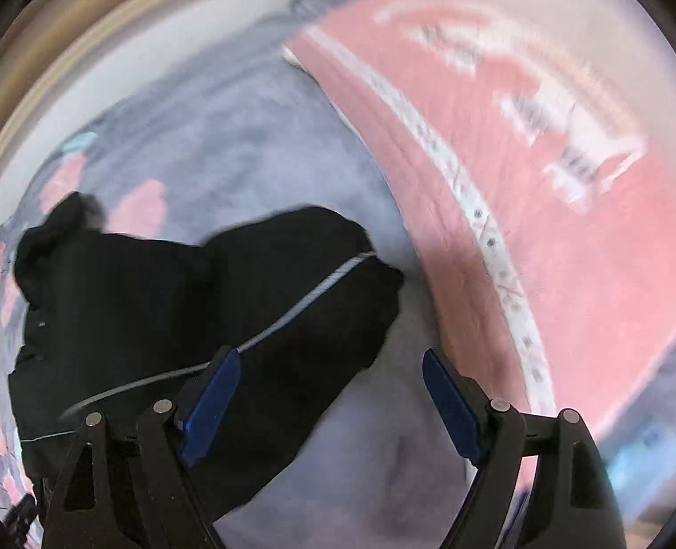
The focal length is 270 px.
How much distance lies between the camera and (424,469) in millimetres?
174

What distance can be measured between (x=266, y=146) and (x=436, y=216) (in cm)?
24.0

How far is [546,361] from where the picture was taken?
12.4 cm

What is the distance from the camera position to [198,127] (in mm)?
348

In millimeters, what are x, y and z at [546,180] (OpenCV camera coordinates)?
(140, -63, 134)

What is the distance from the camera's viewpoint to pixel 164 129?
0.361 meters

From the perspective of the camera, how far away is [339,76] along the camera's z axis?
9.87 inches

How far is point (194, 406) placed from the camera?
6.9 centimetres

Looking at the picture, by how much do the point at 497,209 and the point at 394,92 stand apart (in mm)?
149

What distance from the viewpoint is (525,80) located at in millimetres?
145

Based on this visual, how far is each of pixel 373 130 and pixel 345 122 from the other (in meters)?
0.095

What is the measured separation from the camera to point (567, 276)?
0.124m

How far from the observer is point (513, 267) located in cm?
14.4

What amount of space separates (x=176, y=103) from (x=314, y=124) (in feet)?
1.037

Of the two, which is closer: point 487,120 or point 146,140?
point 487,120

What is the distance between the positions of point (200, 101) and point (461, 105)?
0.435 m

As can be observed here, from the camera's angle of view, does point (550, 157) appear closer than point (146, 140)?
Yes

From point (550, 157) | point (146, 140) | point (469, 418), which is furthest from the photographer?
point (146, 140)

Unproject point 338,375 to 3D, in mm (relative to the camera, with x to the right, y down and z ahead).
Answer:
(0, 76, 196)

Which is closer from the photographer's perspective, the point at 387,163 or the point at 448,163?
the point at 448,163

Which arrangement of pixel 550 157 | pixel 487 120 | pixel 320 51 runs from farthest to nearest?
pixel 320 51
pixel 487 120
pixel 550 157

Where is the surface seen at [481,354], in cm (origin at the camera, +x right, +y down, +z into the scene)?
(9.6, 5.3, 15.8)

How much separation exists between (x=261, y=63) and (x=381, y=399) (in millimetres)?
554
